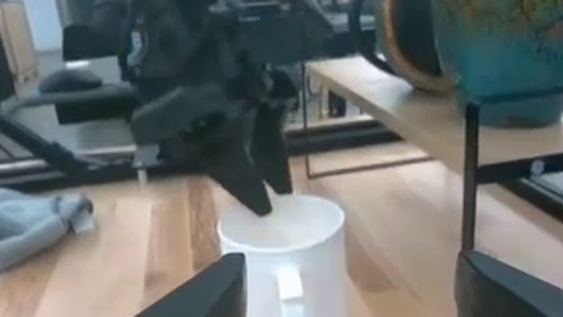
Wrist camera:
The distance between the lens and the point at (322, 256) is 33 cm.
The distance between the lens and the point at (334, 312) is 36 cm.
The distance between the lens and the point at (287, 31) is 36 cm.
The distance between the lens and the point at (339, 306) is 36 cm.
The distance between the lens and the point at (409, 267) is 46 cm.
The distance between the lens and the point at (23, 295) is 47 cm.
